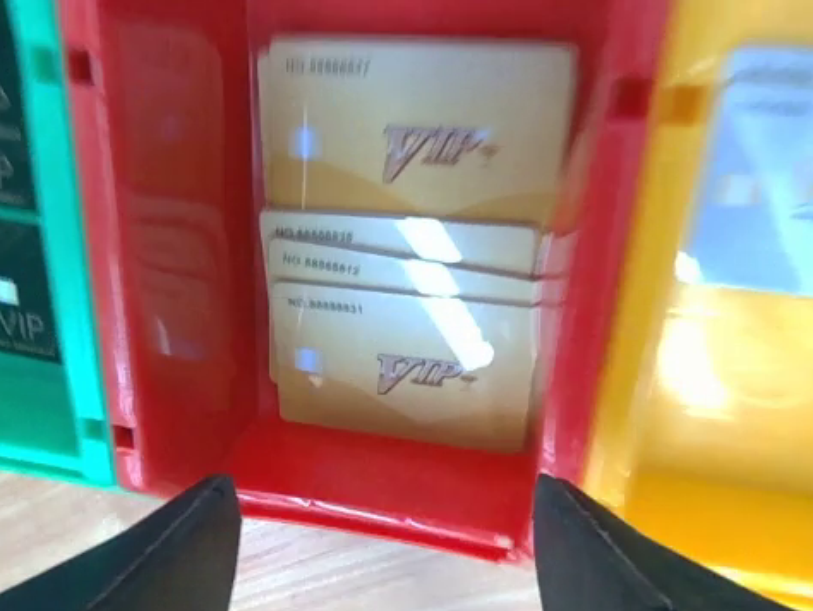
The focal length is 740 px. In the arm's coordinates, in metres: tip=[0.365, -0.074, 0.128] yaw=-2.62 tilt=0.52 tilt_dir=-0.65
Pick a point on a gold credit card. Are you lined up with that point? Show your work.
Gold credit card: at (403, 366)
Going straight down, the gripper lands at: (434, 343)
Gap right in the image ≈ -0.010 m
Gap up in the image ≈ -0.009 m
Image right, in the arm's axes = (cos(yaw), sin(yaw)) = (cos(-2.62), sin(-2.62)) = (-0.867, -0.498)
Image up, in the arm's axes = (-sin(yaw), cos(yaw)) = (0.498, -0.867)
Move = gap right × image right + gap up × image up = -0.010 × (-0.867, -0.498) + (-0.009) × (0.498, -0.867) = (0.004, 0.013) m
Target = tip + move = (0.365, -0.074) + (0.004, 0.013) = (0.369, -0.061) m
Length of the move = √(0.004² + 0.013²) = 0.014 m
Lined up (within 0.02 m)? 0.014 < 0.02, so yes
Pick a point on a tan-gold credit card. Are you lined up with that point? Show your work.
Tan-gold credit card: at (414, 126)
Going straight down, the gripper lands at: (434, 343)
Gap right in the image ≈ -0.006 m
Gap up in the image ≈ 0.066 m
Image right, in the arm's axes = (cos(yaw), sin(yaw)) = (cos(-2.62), sin(-2.62)) = (-0.867, -0.498)
Image up, in the arm's axes = (-sin(yaw), cos(yaw)) = (0.498, -0.867)
Move = gap right × image right + gap up × image up = -0.006 × (-0.867, -0.498) + 0.066 × (0.498, -0.867) = (0.038, -0.054) m
Target = tip + move = (0.365, -0.074) + (0.038, -0.054) = (0.403, -0.128) m
Length of the move = √(0.038² + (-0.054)²) = 0.066 m
Lined up (within 0.02 m)? 0.066 ≥ 0.02, so no
